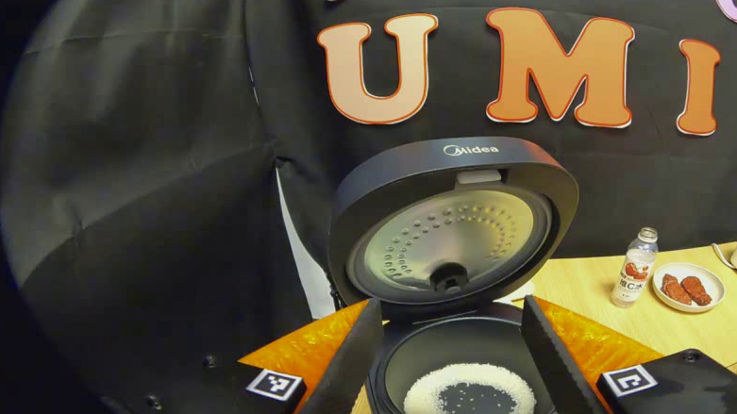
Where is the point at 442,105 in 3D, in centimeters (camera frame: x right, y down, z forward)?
(16.5, -27.1, 65.1)

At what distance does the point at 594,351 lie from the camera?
2.91 inches

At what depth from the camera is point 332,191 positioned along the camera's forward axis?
100.5 cm

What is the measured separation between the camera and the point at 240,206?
81.8cm

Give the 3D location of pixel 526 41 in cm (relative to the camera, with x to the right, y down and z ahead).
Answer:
(31.9, -40.9, 49.0)

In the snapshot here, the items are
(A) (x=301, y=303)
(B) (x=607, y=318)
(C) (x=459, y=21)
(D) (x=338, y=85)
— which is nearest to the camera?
(B) (x=607, y=318)

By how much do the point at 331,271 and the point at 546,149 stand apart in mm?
576

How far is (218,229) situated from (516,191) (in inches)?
29.12

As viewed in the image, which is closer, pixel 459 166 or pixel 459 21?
pixel 459 166

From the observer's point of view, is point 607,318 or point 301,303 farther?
point 301,303

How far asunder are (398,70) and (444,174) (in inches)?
23.26

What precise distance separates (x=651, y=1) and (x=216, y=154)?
1160 mm

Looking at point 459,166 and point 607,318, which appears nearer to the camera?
point 459,166

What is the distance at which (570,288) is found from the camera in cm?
54.9

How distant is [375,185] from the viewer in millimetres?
197

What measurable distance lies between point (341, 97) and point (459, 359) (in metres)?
0.73

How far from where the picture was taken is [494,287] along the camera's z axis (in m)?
0.34

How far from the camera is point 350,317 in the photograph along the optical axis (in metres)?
0.13

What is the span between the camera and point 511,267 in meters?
0.32

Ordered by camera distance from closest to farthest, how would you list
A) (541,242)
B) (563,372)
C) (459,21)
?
(563,372) → (541,242) → (459,21)

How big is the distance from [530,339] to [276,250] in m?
0.98

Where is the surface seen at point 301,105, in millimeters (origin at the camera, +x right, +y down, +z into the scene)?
(-220, -345, 871)

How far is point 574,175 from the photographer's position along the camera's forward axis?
0.57 meters
